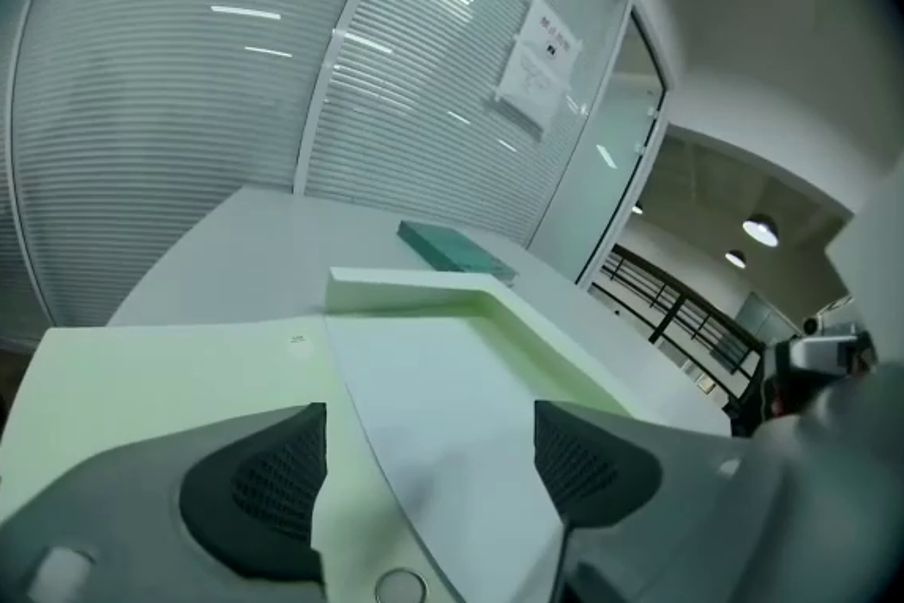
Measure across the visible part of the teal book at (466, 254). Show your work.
True span ≈ 24.6 cm
Endpoints: (400, 238), (509, 265)
Apparent span = √((509 - 400)² + (265 - 238)²) = 112 px
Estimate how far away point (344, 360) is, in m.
0.190
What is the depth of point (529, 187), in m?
0.973
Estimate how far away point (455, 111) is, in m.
0.664
